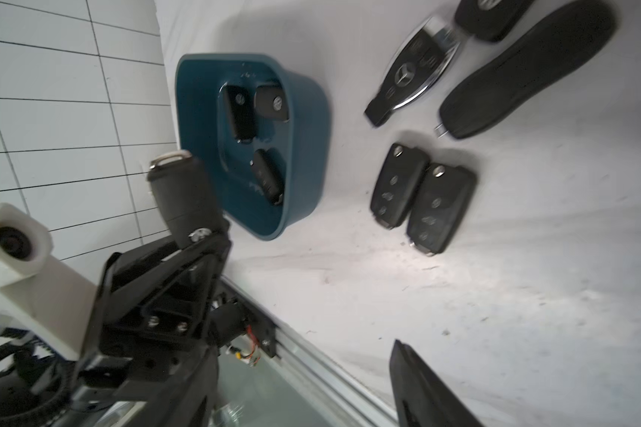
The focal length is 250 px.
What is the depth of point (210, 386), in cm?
9.5
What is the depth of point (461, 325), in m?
0.205
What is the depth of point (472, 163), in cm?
17.7
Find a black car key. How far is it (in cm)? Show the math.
Location: (405, 164)
Edge pixels: (379, 223), (413, 148)
Size in the image = sqrt((413 - 379)**2 + (223 - 148)**2) = 82 px
Actual size ~ 6.4 cm
Depth = focal length * actual size / size in the image = 250 * 6.4 / 82 = 19.5 cm
